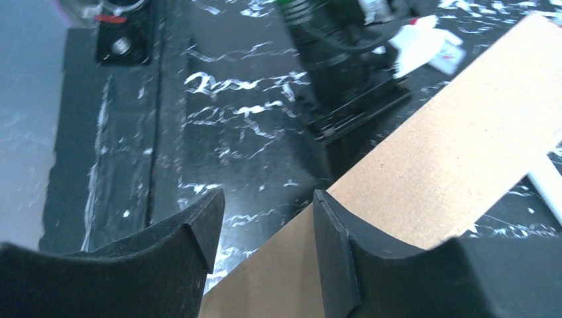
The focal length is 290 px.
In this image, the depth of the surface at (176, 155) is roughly 35 centimetres.
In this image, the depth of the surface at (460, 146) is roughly 14 centimetres.
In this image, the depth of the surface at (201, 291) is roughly 11 centimetres.
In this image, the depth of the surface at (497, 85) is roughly 15 centimetres.
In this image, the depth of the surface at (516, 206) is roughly 33 centimetres.
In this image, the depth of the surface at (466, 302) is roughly 3 centimetres.
